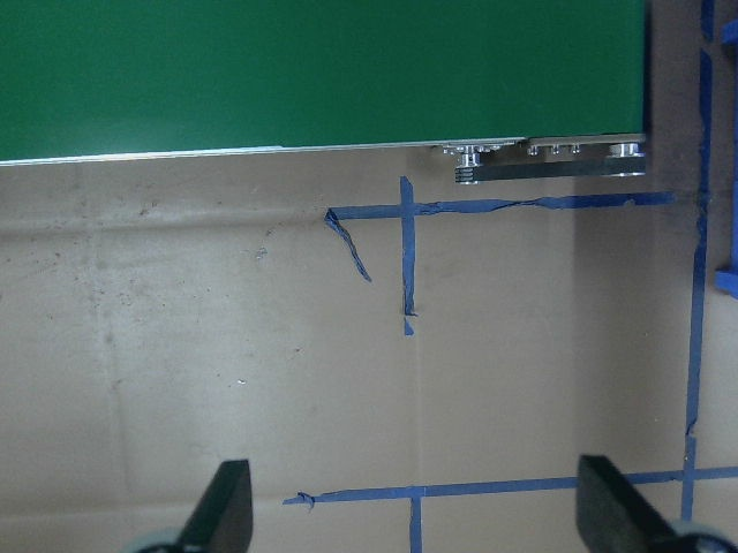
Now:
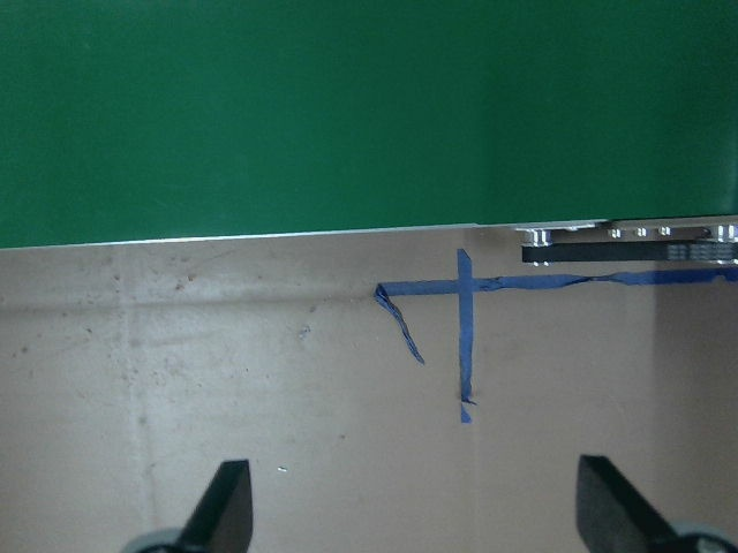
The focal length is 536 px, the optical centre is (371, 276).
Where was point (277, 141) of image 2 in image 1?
[232, 63]
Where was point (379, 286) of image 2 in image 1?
[330, 210]
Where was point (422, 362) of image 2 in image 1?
[369, 280]
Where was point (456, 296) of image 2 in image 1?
[399, 220]
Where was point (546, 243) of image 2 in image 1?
[476, 164]
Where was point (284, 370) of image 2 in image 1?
[242, 289]
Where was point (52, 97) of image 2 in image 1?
[22, 21]
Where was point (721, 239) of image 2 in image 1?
[623, 155]
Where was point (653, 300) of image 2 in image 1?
[572, 221]
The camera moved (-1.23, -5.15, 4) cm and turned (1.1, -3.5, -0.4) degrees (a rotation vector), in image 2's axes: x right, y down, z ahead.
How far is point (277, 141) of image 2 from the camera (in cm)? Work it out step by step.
Match in image 1: (232, 63)
Lens distortion: small
Without the rotation = (232, 63) rotated by (-1.1, 3.5, 0.4) degrees = (269, 77)
Disparity in y = 77 - 141 = -64 px
Pixels from centre = 77 - 276 = -199 px
Depth = (focal length * move down - pixels from centre * move ahead) / disparity = (536 * (-5.15) - (-199) * 4) / (-64) = (-2760.4 - (-796)) / (-64) = -1964.4 / (-64) = 30.7 cm
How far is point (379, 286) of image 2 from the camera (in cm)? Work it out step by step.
Match in image 1: (330, 210)
Lens distortion: small
Without the rotation = (330, 210) rotated by (-1.1, 3.5, 0.4) degrees = (363, 220)
Disparity in y = 220 - 286 = -66 px
Pixels from centre = 220 - 276 = -56 px
Depth = (focal length * move down - pixels from centre * move ahead) / disparity = (536 * (-5.15) - (-56) * 4) / (-66) = (-2760.4 - (-224)) / (-66) = -2536.4 / (-66) = 38.4 cm
